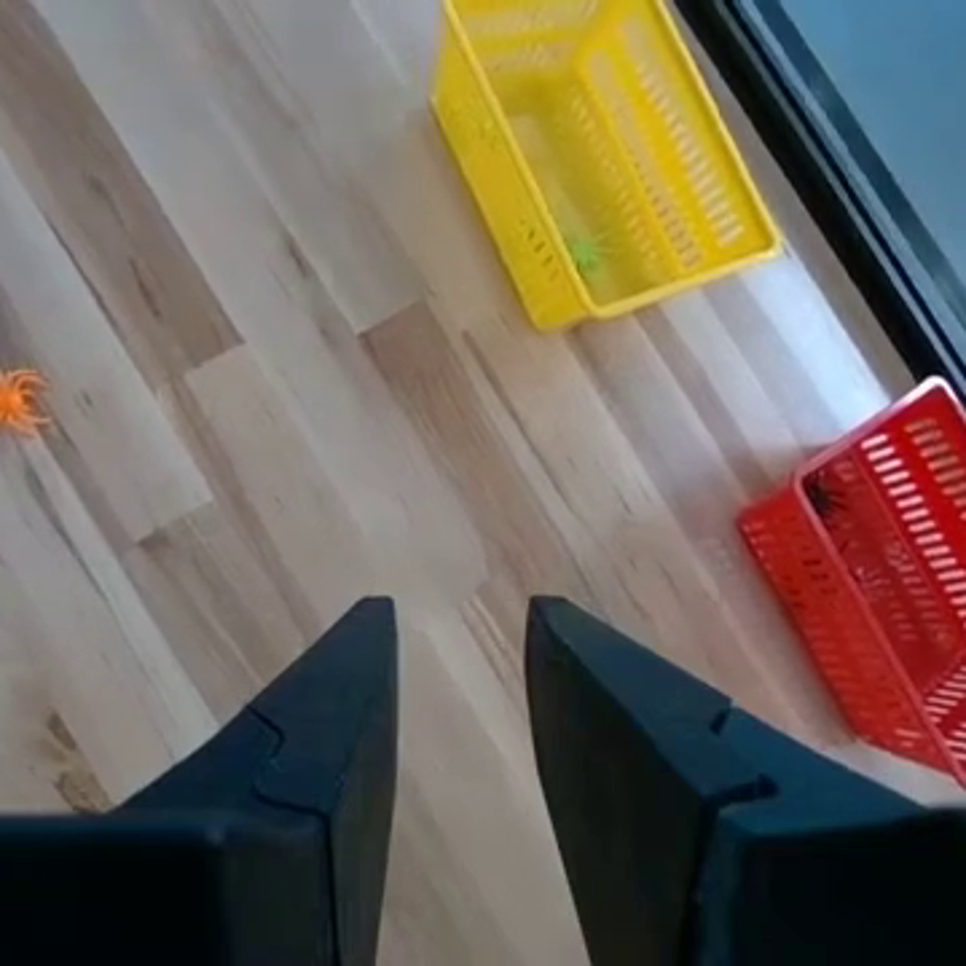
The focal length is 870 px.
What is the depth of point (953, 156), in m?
1.900
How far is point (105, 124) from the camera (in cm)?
35.9
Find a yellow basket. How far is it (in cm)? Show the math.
Location: (575, 108)
Edges: (474, 191), (702, 84)
Size in the image = sqrt((702 - 474)^2 + (191 - 84)^2) = 252 px
Physical size ≈ 11.6 cm
Depth = focal length * physical size / size in the image = 870 * 11.6 / 252 = 40.0 cm
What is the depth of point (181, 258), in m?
0.357
